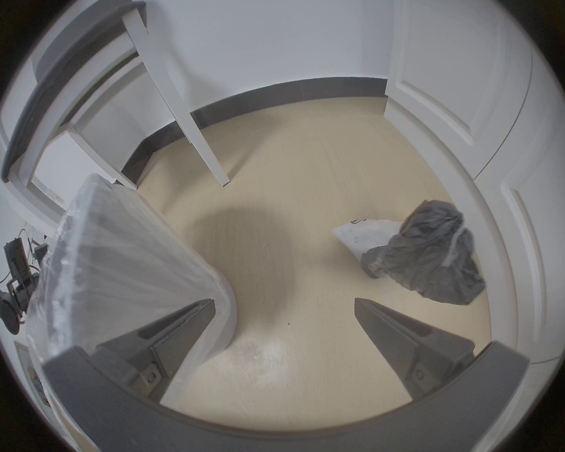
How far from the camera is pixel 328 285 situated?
0.769 feet

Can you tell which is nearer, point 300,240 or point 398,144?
point 300,240

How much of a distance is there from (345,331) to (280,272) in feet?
0.472

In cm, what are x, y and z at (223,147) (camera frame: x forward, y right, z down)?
(46.1, -20.0, -26.8)

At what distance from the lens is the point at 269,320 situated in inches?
8.86

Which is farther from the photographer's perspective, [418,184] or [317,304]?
[418,184]

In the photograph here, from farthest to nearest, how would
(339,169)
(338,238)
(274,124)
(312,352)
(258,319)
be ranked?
(274,124)
(339,169)
(338,238)
(258,319)
(312,352)

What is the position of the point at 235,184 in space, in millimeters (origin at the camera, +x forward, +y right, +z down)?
(368, -118, -106)

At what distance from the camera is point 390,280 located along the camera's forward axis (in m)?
0.217

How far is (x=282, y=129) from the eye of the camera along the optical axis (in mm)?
452

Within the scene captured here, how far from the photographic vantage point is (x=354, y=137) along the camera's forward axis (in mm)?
382

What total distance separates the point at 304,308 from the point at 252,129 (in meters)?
0.565

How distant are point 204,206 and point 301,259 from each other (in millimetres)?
271

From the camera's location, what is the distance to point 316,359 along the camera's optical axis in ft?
0.610

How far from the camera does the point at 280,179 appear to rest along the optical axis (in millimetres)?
349

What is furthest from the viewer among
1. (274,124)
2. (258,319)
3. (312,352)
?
(274,124)

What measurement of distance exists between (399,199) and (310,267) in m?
0.242

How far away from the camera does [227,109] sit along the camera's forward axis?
528 millimetres

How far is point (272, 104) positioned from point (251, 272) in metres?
0.662

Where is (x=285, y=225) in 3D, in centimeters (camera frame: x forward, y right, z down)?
(29.5, 0.5, -0.2)

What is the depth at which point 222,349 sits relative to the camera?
8.21 inches

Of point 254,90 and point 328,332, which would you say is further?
point 254,90

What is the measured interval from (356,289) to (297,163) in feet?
1.011
